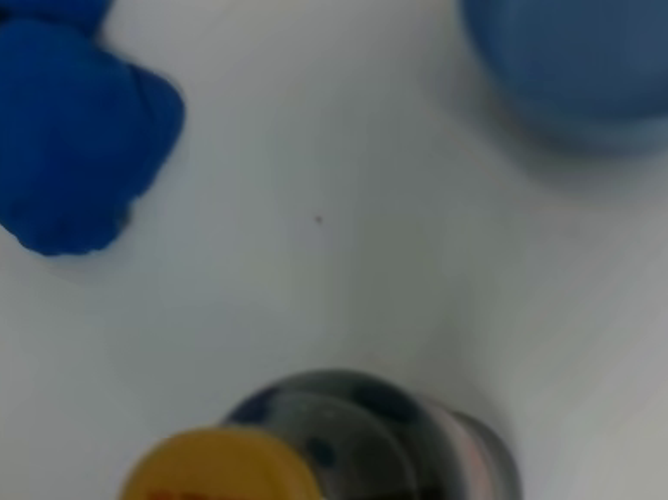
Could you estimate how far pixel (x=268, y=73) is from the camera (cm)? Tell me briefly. 44.3 centimetres from the camera.
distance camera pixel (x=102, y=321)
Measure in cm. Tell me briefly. Roughly 43.6 centimetres from the viewpoint.
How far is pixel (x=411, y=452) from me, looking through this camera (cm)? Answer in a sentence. That's 21.5 centimetres.
